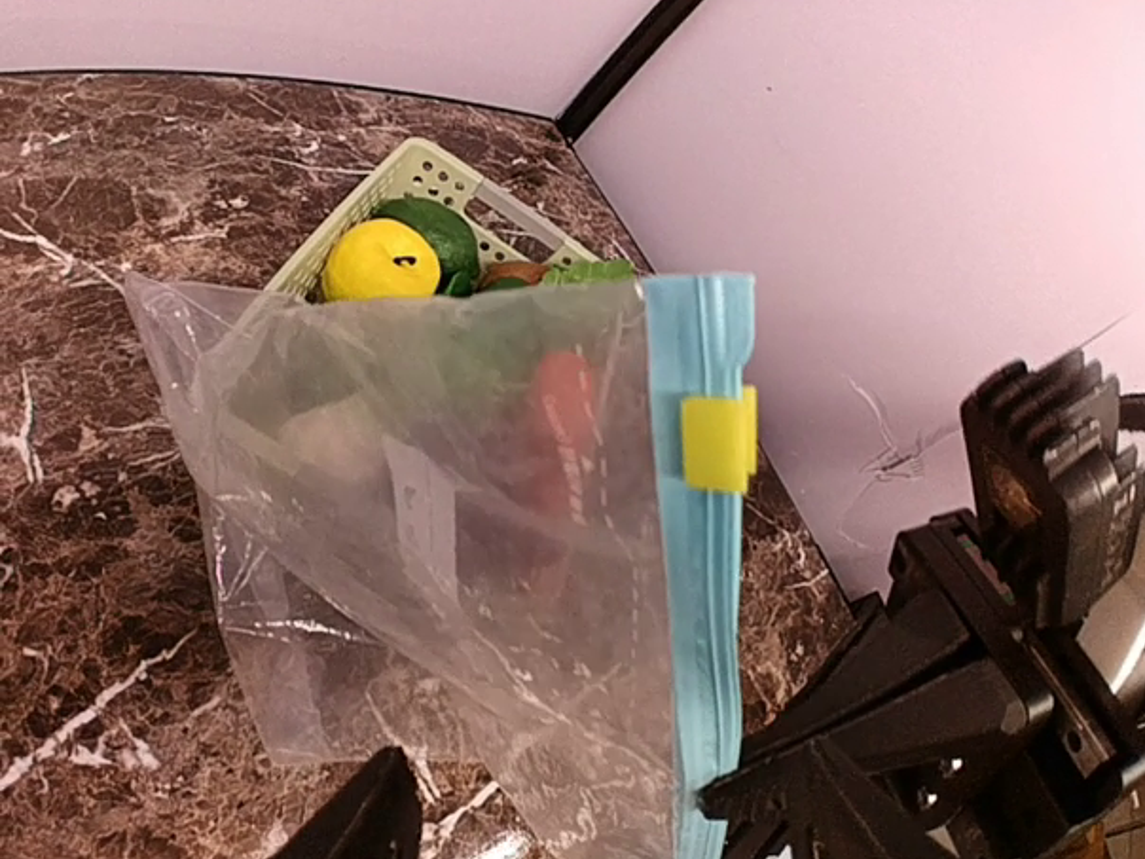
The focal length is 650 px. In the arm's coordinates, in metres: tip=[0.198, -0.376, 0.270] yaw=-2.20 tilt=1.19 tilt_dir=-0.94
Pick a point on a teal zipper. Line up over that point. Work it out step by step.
Teal zipper: at (702, 315)
Spot straight below the gripper: (278, 807)
Gap right in the image ~ -0.016 m (measured in the arm's xy plane; from this camera angle, the point appears right of the landing spot)
Gap up in the image ~ 0.055 m
Image right, in the arm's axes = (cos(yaw), sin(yaw)) = (cos(-2.20), sin(-2.20)) = (-0.589, -0.808)
Image up, in the arm's axes = (-sin(yaw), cos(yaw)) = (0.808, -0.589)
Move = gap right * image right + gap up * image up = -0.016 * (-0.589, -0.808) + 0.055 * (0.808, -0.589) = (0.054, -0.019) m
New position = tip + move = (0.198, -0.376) + (0.054, -0.019) = (0.252, -0.395) m
Length of the move = sqrt(0.054**2 + (-0.019)**2) = 0.057 m
Lined up already (within 0.02 m)? 0.057 >= 0.02, so no
